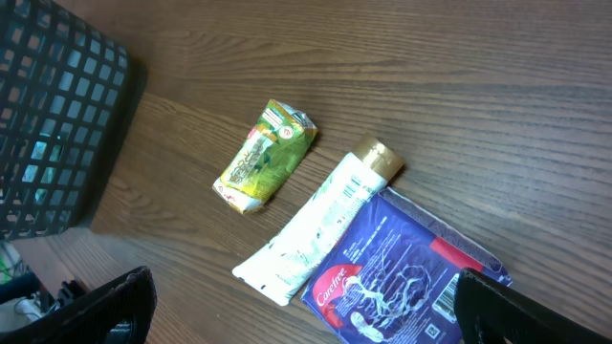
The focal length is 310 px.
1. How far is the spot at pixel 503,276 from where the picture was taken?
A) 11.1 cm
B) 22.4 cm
B
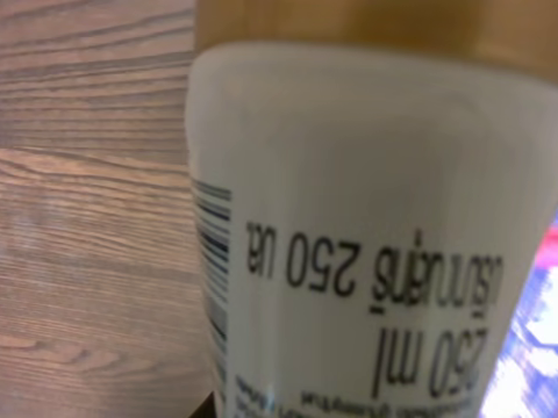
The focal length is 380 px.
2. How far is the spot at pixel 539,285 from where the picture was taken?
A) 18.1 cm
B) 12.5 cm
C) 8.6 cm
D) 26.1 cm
B
